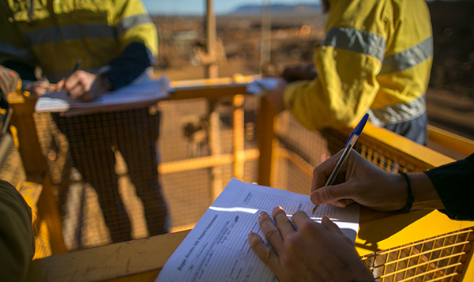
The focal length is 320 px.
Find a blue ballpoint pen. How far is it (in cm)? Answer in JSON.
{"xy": [346, 152], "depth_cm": 40.8}
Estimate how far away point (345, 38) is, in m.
0.58
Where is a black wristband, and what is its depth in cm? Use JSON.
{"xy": [410, 195], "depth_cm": 41.4}
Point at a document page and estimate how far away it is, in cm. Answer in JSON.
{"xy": [107, 100], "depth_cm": 69.1}
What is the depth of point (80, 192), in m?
0.95
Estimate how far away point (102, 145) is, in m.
0.87
